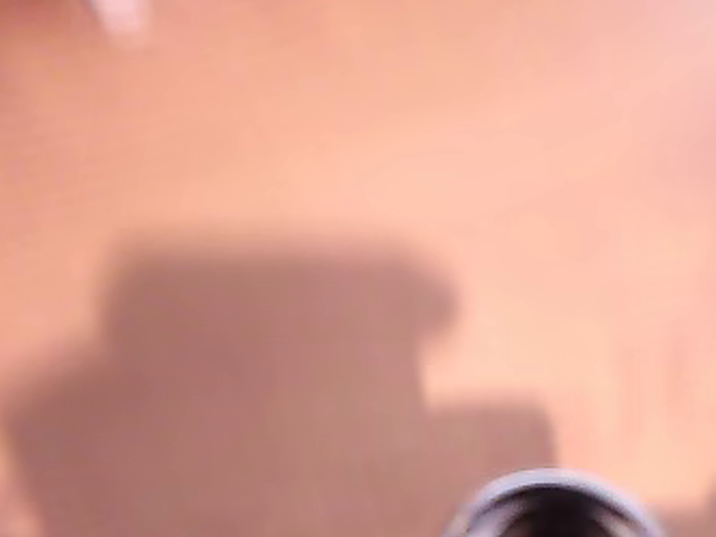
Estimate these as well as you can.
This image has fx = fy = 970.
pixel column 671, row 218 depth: 11.8 inches
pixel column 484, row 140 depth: 12.4 inches
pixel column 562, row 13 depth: 13.1 inches
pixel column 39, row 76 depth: 12.9 inches
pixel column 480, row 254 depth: 11.7 inches
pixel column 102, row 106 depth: 12.8 inches
